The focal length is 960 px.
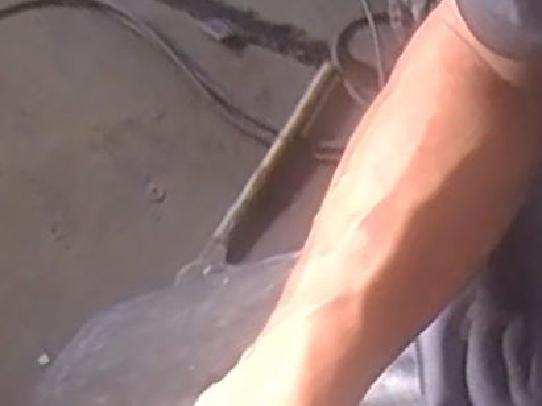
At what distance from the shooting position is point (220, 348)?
1.809 feet

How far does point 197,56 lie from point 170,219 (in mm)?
151

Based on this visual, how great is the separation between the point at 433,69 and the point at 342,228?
0.280ft

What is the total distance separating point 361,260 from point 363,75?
0.469 m

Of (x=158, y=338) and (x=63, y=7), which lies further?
(x=63, y=7)

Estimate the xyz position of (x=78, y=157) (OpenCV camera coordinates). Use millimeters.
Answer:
(-162, -38, 806)

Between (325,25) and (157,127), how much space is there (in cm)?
17.3

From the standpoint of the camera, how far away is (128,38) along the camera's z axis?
84.2 cm

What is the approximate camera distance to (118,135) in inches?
32.07

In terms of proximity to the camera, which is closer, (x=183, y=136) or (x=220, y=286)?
(x=220, y=286)

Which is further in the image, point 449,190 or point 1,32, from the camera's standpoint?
point 1,32

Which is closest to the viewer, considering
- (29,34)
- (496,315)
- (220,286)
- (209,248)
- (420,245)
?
(420,245)

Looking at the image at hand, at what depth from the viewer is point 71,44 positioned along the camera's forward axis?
845 millimetres

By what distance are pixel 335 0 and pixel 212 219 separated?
227mm

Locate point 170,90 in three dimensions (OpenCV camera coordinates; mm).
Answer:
(-87, -98, 828)

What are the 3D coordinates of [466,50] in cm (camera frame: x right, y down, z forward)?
(8.3, -6.5, 40.2)

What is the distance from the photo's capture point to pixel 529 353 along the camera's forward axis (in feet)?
1.508

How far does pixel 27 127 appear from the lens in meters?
0.819

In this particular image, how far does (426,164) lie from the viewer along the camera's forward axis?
38.1 cm

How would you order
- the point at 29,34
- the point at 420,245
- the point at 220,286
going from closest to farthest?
the point at 420,245 → the point at 220,286 → the point at 29,34

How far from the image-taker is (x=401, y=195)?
0.374 m

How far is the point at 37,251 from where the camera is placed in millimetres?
772

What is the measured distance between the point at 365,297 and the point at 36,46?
22.72 inches
